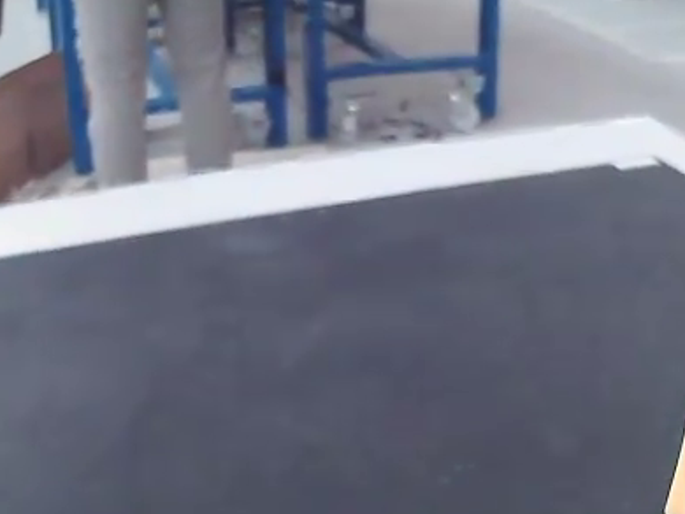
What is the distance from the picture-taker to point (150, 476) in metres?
0.619

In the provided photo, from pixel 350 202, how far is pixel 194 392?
0.373 metres

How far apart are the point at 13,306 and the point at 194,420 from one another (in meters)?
0.254

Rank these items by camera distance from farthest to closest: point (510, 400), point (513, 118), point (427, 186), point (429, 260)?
point (513, 118), point (427, 186), point (429, 260), point (510, 400)

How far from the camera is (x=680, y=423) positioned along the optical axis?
26.04 inches

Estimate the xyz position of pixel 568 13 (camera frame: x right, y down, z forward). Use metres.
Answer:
(1.362, -1.469, 5.531)

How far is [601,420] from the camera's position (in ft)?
2.202

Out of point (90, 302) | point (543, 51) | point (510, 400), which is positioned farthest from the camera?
point (543, 51)

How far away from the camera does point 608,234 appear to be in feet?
3.150

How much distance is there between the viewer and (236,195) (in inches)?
41.46

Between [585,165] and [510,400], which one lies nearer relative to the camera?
[510,400]

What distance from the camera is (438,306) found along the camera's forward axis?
2.716ft

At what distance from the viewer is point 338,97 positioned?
3.751 m

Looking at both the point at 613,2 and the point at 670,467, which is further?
the point at 613,2

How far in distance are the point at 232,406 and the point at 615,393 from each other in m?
0.285

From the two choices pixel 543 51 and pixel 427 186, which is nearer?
pixel 427 186

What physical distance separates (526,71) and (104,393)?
3889mm

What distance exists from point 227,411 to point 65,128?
2.918m

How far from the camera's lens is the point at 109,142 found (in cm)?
248.5

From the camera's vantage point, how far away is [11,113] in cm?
312.9

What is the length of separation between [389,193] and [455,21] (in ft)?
13.331

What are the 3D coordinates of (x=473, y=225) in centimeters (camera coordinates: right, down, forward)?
(13.3, -3.2, 98.1)

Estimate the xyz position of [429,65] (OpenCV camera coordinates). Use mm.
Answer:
(324, -710, 3536)
